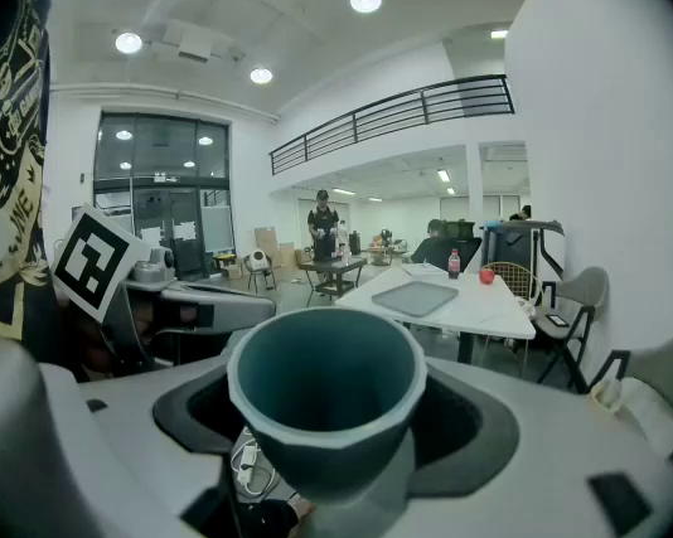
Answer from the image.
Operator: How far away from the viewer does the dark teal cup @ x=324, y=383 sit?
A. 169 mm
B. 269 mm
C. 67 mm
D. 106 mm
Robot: D.
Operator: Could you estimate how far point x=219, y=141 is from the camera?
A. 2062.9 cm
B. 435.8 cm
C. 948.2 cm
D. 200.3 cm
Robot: B.
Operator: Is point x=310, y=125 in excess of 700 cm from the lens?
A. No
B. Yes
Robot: A.
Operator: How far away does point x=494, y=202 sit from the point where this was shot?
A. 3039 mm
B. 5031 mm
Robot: B.
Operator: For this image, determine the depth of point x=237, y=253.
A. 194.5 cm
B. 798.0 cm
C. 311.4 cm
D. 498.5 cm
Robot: D.
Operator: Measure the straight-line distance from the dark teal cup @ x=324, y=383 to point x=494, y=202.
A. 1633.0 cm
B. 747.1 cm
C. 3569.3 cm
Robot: B.
